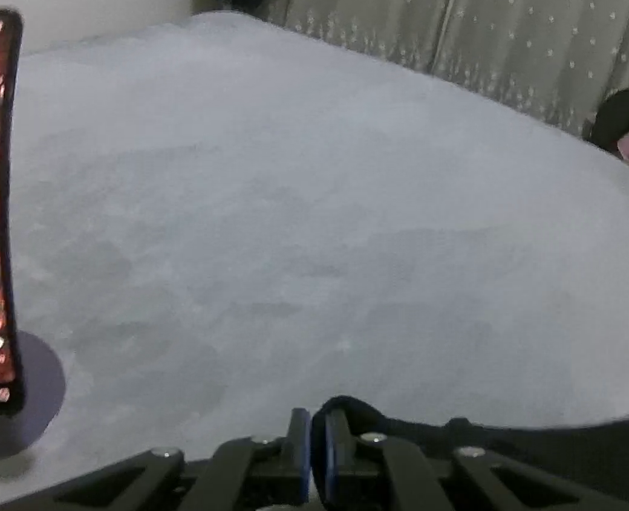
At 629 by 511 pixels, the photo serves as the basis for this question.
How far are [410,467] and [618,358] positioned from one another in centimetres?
34.8

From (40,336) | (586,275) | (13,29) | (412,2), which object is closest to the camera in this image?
(13,29)

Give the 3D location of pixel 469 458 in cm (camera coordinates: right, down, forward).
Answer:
(3.4, 4.4, 8.9)

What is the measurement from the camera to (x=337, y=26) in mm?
2314

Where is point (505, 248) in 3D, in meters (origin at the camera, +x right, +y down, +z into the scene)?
(0.196, -0.010, 0.441)

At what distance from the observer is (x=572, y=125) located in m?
2.103

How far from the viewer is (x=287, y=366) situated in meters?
0.252

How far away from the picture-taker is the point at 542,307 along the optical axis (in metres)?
0.364

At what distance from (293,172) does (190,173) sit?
0.353 ft

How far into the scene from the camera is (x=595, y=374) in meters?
0.305

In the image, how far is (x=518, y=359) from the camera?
0.298 meters

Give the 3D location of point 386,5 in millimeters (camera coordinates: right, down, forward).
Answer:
(377, -1354, 2175)

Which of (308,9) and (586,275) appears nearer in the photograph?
(586,275)

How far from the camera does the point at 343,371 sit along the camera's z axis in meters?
0.257

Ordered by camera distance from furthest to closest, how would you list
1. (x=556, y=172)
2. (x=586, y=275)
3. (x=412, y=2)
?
(x=412, y=2) > (x=556, y=172) > (x=586, y=275)

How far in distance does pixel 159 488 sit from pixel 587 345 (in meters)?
0.369

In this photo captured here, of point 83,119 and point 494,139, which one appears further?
point 494,139

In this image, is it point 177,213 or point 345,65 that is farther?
point 345,65

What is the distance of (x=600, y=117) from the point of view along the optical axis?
1628mm

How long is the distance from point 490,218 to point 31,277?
457 mm

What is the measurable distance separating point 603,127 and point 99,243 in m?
1.970

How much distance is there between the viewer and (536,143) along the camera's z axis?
3.112 feet

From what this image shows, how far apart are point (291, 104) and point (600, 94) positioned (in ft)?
6.904
